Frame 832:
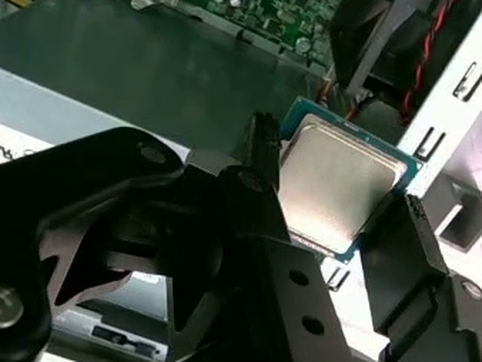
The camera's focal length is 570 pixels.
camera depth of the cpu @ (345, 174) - 6 in.
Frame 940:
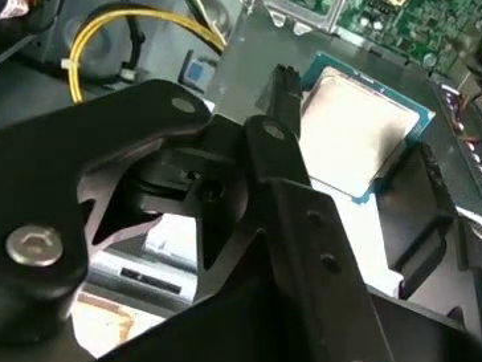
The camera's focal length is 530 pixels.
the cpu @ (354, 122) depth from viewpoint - 6 in.
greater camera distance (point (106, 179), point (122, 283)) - Point (122, 283).
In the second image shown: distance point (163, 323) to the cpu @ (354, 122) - 4 in.
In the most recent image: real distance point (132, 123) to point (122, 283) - 6 in.
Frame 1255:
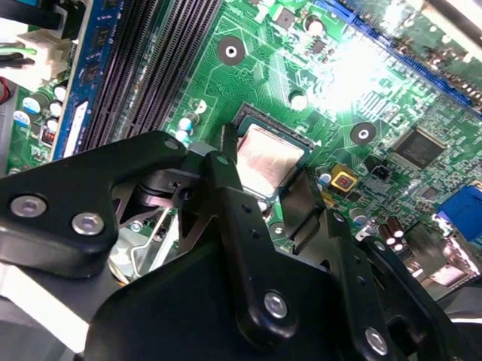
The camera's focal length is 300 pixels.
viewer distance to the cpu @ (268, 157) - 6 in.
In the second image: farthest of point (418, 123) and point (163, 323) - Point (418, 123).
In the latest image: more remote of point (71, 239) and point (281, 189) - Point (281, 189).
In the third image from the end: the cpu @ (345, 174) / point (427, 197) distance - 9 in.
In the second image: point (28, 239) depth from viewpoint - 3 in.
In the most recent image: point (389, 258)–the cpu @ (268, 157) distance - 3 in.
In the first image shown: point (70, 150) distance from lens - 4 in.
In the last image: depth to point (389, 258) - 4 in.
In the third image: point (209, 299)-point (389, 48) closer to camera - Point (209, 299).
